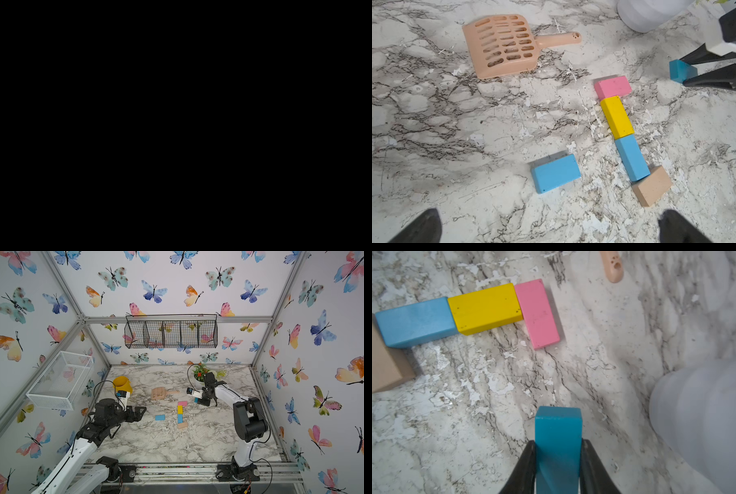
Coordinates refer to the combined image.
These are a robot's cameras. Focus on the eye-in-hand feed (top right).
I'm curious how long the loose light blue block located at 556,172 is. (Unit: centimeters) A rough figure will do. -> Approximately 6 cm.
